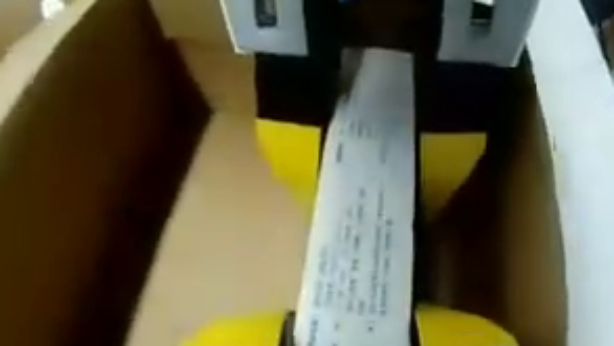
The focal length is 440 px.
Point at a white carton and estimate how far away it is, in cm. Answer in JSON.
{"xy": [357, 233], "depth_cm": 11.2}
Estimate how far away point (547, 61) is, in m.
0.28
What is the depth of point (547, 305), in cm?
9.2
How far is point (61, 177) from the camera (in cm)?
12.6
